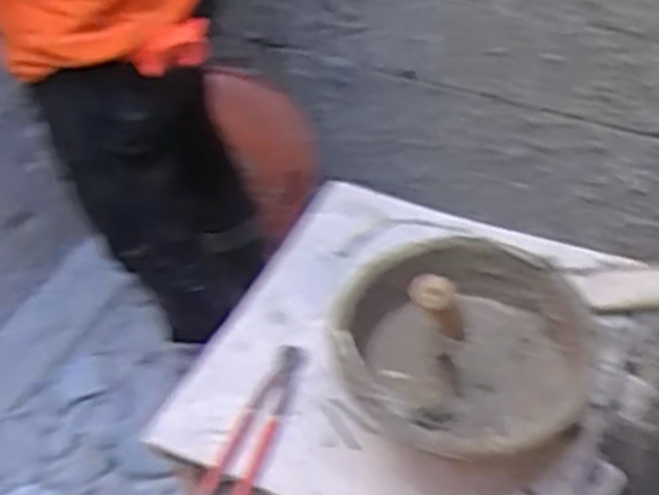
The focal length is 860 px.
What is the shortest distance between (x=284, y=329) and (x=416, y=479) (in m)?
0.275

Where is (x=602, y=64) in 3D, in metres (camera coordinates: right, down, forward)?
(0.471, -0.314, 1.422)

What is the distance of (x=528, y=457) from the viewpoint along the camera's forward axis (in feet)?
3.138

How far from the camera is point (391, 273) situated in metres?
0.983

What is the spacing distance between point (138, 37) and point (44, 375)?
0.862 m

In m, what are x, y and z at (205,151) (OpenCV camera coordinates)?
(-0.201, -0.161, 1.467)

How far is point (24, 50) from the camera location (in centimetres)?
111.8

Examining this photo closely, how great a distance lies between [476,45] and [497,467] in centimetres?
83.1

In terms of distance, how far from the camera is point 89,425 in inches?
67.85

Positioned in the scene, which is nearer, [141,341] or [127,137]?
[127,137]

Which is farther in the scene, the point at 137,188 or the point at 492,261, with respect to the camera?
the point at 137,188

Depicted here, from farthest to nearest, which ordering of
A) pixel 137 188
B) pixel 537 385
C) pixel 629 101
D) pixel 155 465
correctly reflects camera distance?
pixel 155 465 → pixel 629 101 → pixel 137 188 → pixel 537 385

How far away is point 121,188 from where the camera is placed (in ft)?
4.227

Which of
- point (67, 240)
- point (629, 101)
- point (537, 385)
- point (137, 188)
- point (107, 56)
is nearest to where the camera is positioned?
point (537, 385)

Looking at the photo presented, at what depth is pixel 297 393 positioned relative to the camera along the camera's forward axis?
1.089m

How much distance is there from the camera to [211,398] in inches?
43.00

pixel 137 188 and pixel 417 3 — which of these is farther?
pixel 417 3

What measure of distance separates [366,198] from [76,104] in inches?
16.41

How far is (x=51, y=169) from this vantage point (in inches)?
68.72

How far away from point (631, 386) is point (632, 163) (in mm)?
616

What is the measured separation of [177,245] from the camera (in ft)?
4.556

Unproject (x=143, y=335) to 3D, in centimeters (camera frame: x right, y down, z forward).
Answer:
(-37.6, 18.0, 187.2)

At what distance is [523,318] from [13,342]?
1151 mm
